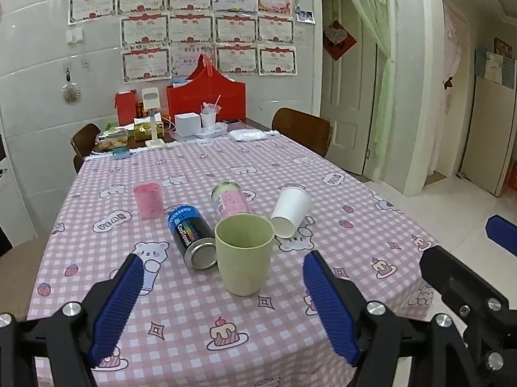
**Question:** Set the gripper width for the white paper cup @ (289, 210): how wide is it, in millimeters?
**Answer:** 61 millimeters.

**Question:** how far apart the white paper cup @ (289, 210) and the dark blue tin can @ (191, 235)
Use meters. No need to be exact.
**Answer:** 0.19 meters.

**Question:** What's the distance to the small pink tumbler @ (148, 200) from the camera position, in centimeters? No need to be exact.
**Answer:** 53 centimeters.

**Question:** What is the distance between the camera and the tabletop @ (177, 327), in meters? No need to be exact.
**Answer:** 0.31 meters.

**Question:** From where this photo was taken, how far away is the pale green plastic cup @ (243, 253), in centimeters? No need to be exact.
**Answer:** 31 centimeters.

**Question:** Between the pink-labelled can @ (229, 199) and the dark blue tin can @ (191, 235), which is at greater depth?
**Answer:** The pink-labelled can.

